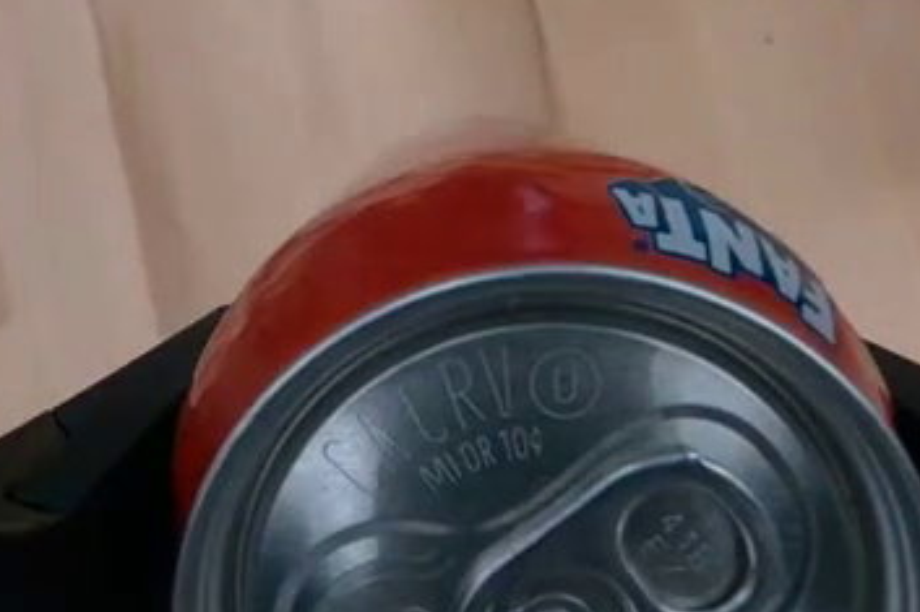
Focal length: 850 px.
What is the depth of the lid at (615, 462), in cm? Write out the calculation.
True size: about 5.3 cm
Endpoints: (217, 462), (905, 462)
Size in the image = 905 - 217 = 688 px
Depth = focal length * true size / size in the image = 850 * 5.3 / 688 = 6.5 cm
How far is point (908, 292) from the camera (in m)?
0.252
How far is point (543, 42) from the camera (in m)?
0.261
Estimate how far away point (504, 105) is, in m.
0.261
